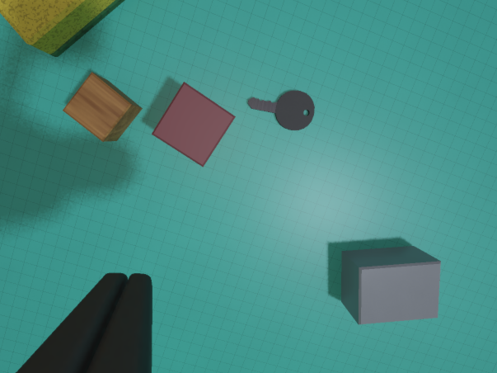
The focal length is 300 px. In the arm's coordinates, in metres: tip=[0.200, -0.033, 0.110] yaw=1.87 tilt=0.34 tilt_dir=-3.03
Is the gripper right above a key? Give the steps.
Key: at (288, 109)
Where the gripper would land: (179, 197)
Offset right in the image ≈ 0.070 m
Offset up in the image ≈ 0.059 m
Image right, in the arm's axes = (cos(yaw), sin(yaw)) = (cos(1.87), sin(1.87)) = (-0.295, 0.956)
Image up, in the arm's axes = (-sin(yaw), cos(yaw)) = (-0.956, -0.295)
Move = offset right × image right + offset up × image up = 0.070 × (-0.295, 0.956) + 0.059 × (-0.956, -0.295) = (-0.077, 0.050) m
Target = tip + move = (0.200, -0.033) + (-0.077, 0.050) = (0.123, 0.017) m
Distance to move = √((-0.077)² + 0.050²) = 0.092 m
Lined up (within 0.02 m)? 0.092 ≥ 0.02, so no
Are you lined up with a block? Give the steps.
Block: at (390, 285)
Where the gripper would land: (179, 197)
Offset right in the image ≈ 0.134 m
Offset up in the image ≈ -0.050 m
Image right, in the arm's axes = (cos(yaw), sin(yaw)) = (cos(1.87), sin(1.87)) = (-0.295, 0.956)
Image up, in the arm's axes = (-sin(yaw), cos(yaw)) = (-0.956, -0.295)
Move = offset right × image right + offset up × image up = 0.134 × (-0.295, 0.956) + (-0.050) × (-0.956, -0.295) = (0.008, 0.143) m
Target = tip + move = (0.200, -0.033) + (0.008, 0.143) = (0.208, 0.110) m
Distance to move = √(0.008² + 0.143²) = 0.143 m
Lined up (within 0.02 m)? 0.143 ≥ 0.02, so no
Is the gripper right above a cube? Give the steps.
Cube: at (193, 125)
Where the gripper would land: (179, 197)
Offset right in the image ≈ 0.011 m
Offset up in the image ≈ 0.047 m
Image right, in the arm's axes = (cos(yaw), sin(yaw)) = (cos(1.87), sin(1.87)) = (-0.295, 0.956)
Image up, in the arm's axes = (-sin(yaw), cos(yaw)) = (-0.956, -0.295)
Move = offset right × image right + offset up × image up = 0.011 × (-0.295, 0.956) + 0.047 × (-0.956, -0.295) = (-0.048, -0.003) m
Target = tip + move = (0.200, -0.033) + (-0.048, -0.003) = (0.152, -0.036) m
Distance to move = √((-0.048)² + (-0.003)²) = 0.048 m
Lined up (within 0.02 m)? 0.048 ≥ 0.02, so no
